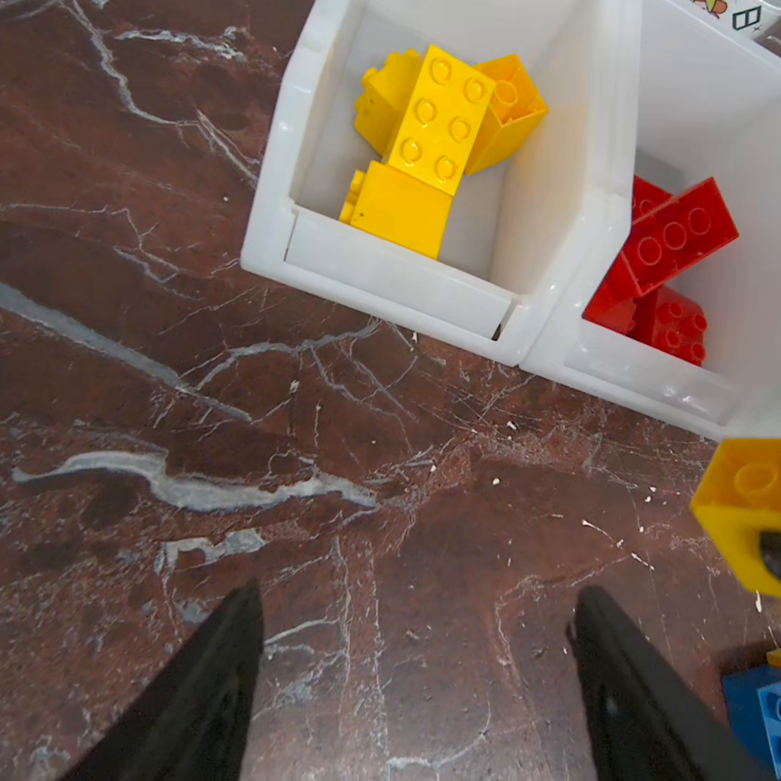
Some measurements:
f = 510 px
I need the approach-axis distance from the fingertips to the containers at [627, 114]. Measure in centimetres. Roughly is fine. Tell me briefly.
Something like 16 cm.
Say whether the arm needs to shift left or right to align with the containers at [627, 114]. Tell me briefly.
Should be right.
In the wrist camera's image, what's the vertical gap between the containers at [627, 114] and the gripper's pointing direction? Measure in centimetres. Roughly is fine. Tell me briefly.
Should be 7 cm up.
